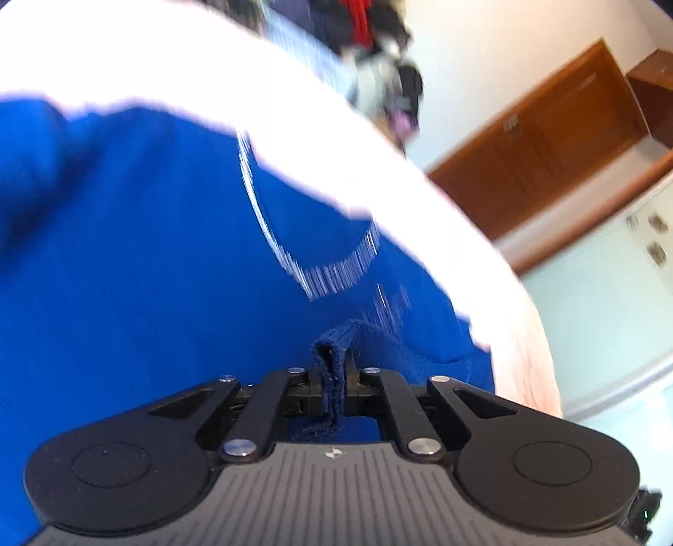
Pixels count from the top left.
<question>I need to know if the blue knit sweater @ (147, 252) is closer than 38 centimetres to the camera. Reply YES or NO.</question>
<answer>YES</answer>
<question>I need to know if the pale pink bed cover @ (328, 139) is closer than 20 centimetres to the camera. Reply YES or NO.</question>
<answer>NO</answer>
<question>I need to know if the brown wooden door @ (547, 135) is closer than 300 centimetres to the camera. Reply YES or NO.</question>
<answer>YES</answer>
